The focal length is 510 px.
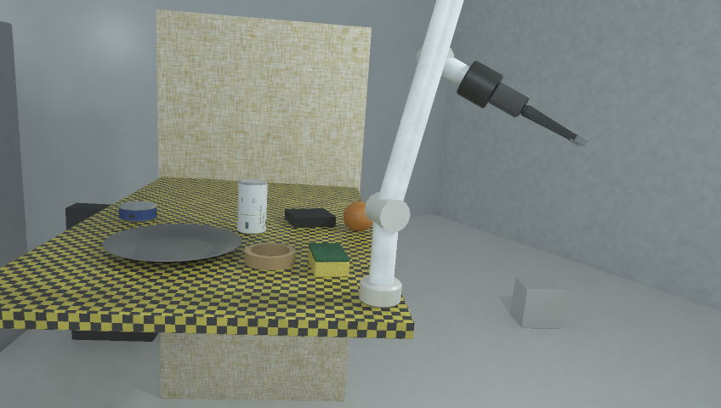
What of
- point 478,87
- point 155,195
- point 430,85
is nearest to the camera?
point 430,85

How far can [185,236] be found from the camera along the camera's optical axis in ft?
3.66

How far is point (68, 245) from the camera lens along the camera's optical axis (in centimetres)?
102.3

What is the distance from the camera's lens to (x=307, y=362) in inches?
79.18

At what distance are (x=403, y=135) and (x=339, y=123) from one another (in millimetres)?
1050

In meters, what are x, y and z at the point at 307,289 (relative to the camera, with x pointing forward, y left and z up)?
(0.886, 0.092, -0.147)

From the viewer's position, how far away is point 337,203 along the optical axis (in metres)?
1.58

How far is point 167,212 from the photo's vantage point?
1333 millimetres

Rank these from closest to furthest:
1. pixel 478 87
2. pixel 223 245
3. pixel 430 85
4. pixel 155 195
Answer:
1. pixel 430 85
2. pixel 478 87
3. pixel 223 245
4. pixel 155 195

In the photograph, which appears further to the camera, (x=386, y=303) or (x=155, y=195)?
(x=155, y=195)

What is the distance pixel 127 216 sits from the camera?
120.8cm

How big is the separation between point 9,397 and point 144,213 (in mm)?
1292

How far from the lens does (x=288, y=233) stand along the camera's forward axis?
1.22 meters

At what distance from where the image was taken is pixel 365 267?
1020mm

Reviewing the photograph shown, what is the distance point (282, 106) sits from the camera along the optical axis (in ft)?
5.88

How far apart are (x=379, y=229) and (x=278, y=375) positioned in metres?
1.40

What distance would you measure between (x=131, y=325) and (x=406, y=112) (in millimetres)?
520

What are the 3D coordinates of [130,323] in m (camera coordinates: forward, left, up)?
(0.751, 0.336, -0.174)

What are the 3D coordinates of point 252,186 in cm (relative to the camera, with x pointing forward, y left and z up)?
(115.4, 24.1, 3.9)

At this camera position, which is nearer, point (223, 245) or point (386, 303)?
point (386, 303)

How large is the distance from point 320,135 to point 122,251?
37.91 inches

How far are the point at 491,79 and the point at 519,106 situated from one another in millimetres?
73
